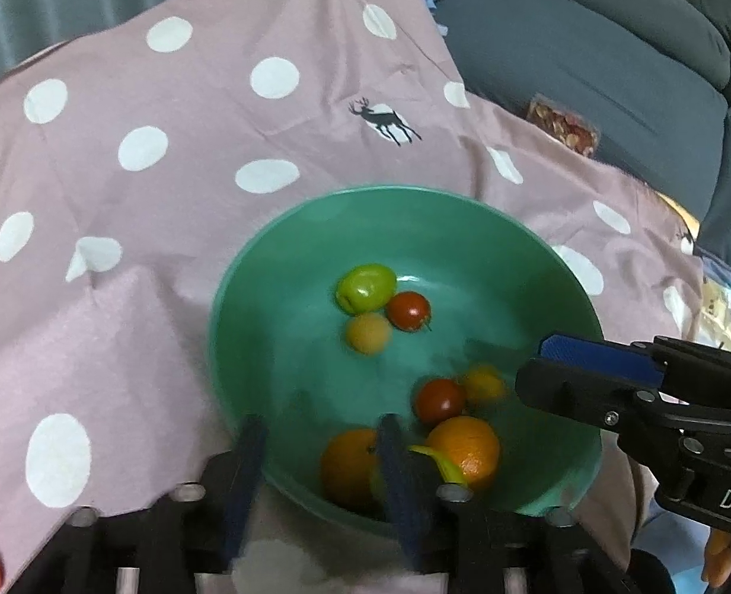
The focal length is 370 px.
Could you estimate how far point (x=591, y=322) is from the camera? (in millimetres) -> 179
Of the green bowl @ (x=255, y=280) and the pink cloth @ (x=136, y=102), which lies nearer to the camera? -> green bowl
What's the range from the camera to the blurred yellow fruit @ (x=368, y=334)? (in millimetres) -> 234
How far is the green fruit @ (x=366, y=287) from where the picture was taken? (in millimetres) -> 246
How far does the green bowl @ (x=255, y=280) sit from the blurred yellow fruit @ (x=368, y=334)? (in millimetres) -> 80
is point (x=524, y=414) closer than 81 mm to the camera -> no
distance camera point (x=304, y=525)
(in millimetres) -> 145
Point (x=564, y=325) — depth? (in millimetres) -> 203
